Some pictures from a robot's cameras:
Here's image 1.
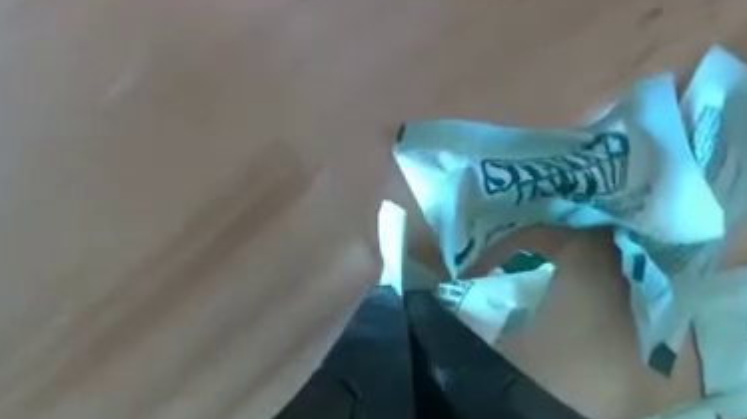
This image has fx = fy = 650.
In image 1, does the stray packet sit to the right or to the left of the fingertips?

Right.

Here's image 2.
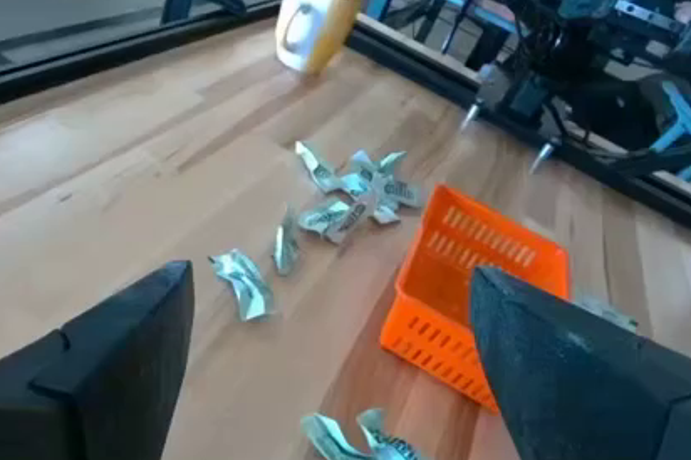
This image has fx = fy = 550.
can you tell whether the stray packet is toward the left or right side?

Left.

